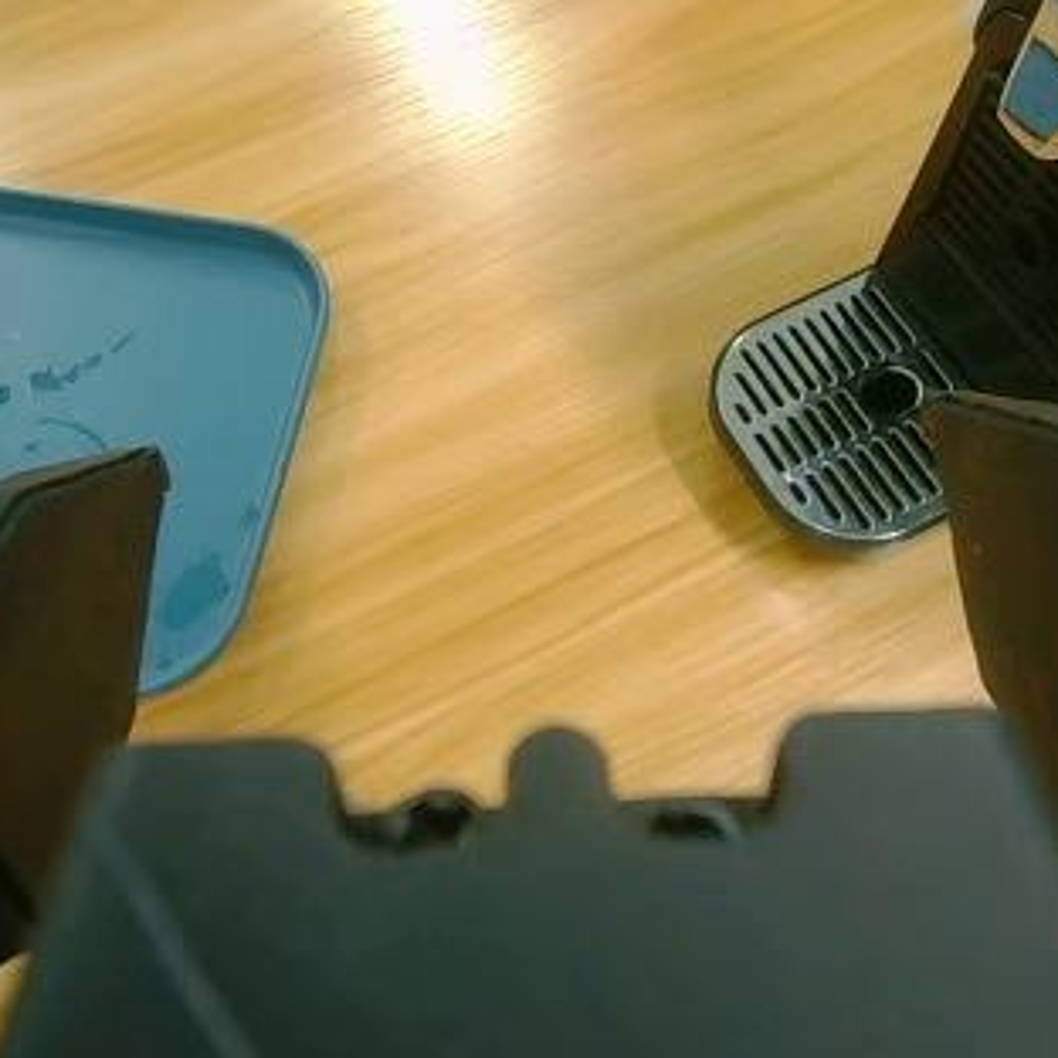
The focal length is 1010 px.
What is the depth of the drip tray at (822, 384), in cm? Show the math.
Real span ≈ 8.2 cm
Edges: (789, 306), (904, 537)
Span in the image = sqrt((904 - 789)^2 + (537 - 306)^2) = 258 px
Depth = focal length * real span / span in the image = 1010 * 8.2 / 258 = 32.1 cm
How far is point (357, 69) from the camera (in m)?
0.395
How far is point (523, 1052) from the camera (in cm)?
4.4
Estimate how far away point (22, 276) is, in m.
0.355
